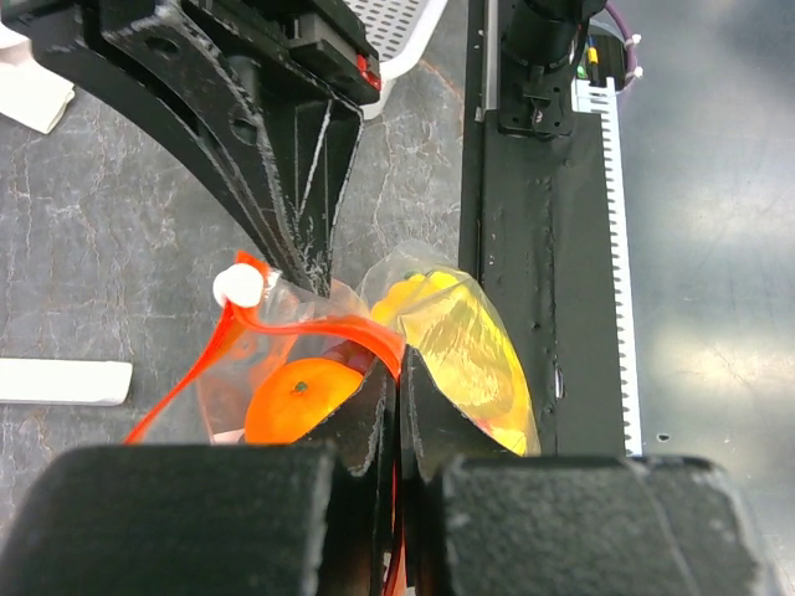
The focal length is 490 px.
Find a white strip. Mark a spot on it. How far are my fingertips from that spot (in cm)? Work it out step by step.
Where the fingertips would meet: pixel (399, 361), depth ≈ 14.9 cm
White strip: pixel (29, 381), depth ≈ 34.4 cm
Forward = object depth - fingertip depth = 34.4 - 14.9 = 19.5 cm
Right of the fingertips ≈ -26.7 cm
Down from the fingertips ≈ 4.0 cm
Total distance = √(forward² + right² + down²) = √(19.5² + (-26.7)² + 4.0²) = 33.3 cm
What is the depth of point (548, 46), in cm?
43.7
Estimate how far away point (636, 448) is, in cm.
37.2
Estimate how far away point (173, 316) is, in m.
0.385
